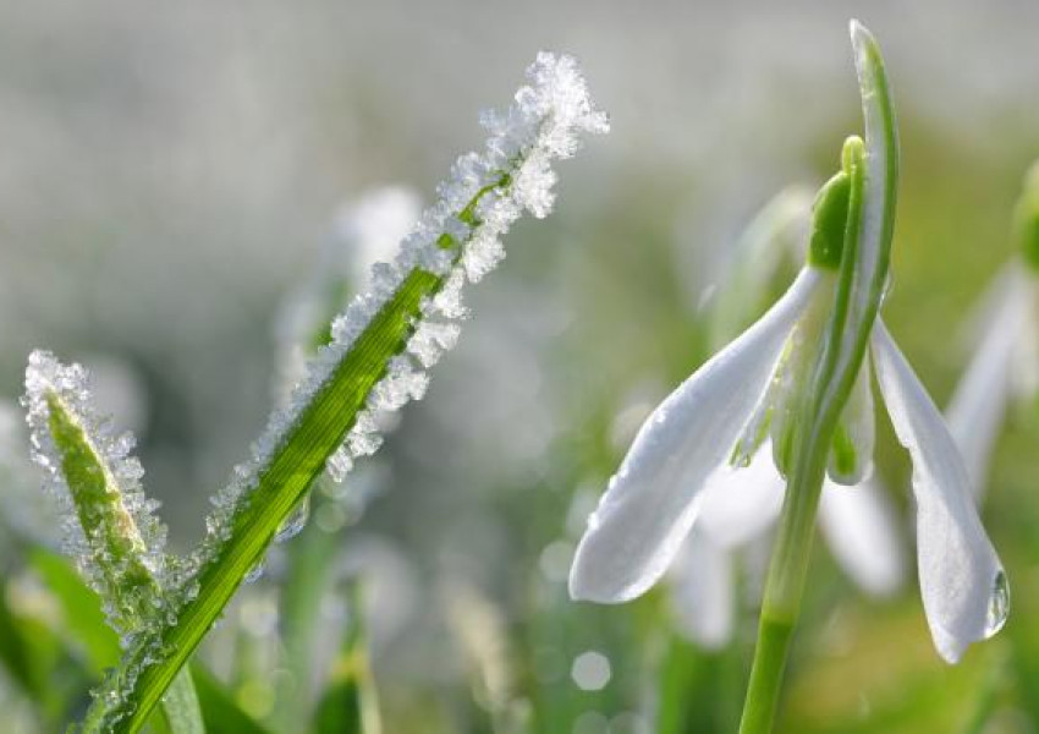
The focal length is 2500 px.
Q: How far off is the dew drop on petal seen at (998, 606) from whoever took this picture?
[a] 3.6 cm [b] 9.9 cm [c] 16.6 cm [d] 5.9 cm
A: c
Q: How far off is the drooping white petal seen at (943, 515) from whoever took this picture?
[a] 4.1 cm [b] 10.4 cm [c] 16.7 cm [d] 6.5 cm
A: c
